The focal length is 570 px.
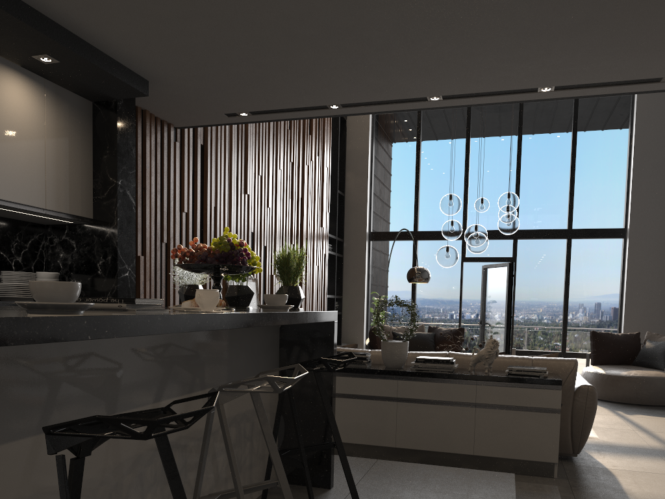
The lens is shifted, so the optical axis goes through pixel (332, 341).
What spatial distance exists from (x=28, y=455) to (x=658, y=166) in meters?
9.93

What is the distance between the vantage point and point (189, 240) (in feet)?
16.6

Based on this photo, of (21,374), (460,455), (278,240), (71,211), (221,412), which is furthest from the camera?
(278,240)

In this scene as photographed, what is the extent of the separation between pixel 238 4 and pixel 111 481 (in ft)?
7.72

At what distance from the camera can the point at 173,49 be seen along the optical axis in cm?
332

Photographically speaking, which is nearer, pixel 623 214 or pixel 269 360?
pixel 269 360

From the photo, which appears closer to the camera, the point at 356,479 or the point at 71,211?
the point at 356,479

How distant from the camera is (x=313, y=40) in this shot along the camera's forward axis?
3165mm

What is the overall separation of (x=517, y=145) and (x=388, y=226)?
2.56m

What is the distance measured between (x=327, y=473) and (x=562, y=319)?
786 centimetres

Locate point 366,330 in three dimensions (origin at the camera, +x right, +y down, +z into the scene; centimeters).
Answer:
(63, -22, 1054)

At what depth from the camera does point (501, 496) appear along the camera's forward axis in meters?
2.85

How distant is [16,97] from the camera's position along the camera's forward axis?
11.0 ft

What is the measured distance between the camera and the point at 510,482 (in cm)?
309

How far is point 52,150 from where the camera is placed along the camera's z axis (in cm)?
362

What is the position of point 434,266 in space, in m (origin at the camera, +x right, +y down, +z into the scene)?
(1.83, -1.35, 10.22)

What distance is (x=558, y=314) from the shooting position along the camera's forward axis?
31.7 feet

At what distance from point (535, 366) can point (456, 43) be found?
7.80 ft

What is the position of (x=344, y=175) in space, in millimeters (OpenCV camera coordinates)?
(217, -3008, 10286)

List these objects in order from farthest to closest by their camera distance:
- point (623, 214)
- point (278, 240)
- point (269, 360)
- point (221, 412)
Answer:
point (623, 214) → point (278, 240) → point (269, 360) → point (221, 412)

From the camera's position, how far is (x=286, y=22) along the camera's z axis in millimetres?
2965

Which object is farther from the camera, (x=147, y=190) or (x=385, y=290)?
(x=385, y=290)

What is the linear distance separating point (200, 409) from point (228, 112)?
3764 millimetres
